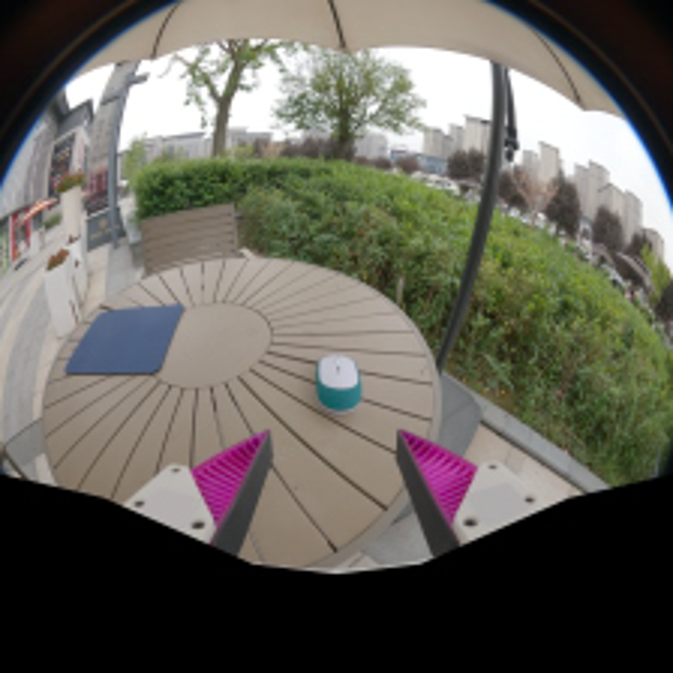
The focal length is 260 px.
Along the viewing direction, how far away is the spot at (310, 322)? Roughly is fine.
49cm
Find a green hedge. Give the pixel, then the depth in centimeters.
(452, 256), 145cm
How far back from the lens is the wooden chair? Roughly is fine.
99cm
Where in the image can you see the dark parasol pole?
(482, 211)
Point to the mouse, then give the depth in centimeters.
(341, 380), 34cm
